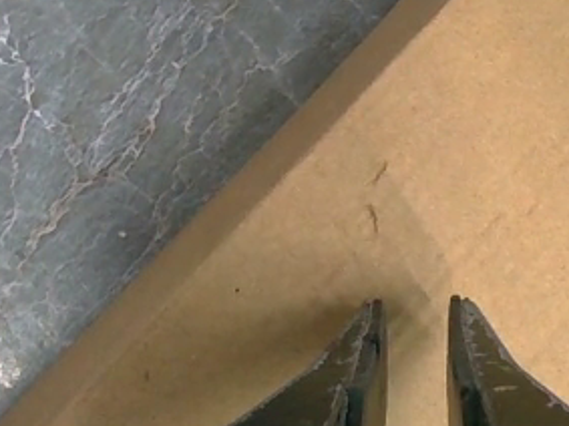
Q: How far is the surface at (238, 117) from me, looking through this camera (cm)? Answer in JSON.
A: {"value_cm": 19.4}
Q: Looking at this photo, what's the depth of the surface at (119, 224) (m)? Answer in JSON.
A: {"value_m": 0.190}
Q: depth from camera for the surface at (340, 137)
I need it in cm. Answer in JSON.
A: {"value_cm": 14.6}
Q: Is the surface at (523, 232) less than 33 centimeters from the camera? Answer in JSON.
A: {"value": true}
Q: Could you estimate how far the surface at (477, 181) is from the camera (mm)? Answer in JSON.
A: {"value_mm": 152}
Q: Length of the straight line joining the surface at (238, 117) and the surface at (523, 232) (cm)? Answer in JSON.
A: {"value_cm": 7.5}
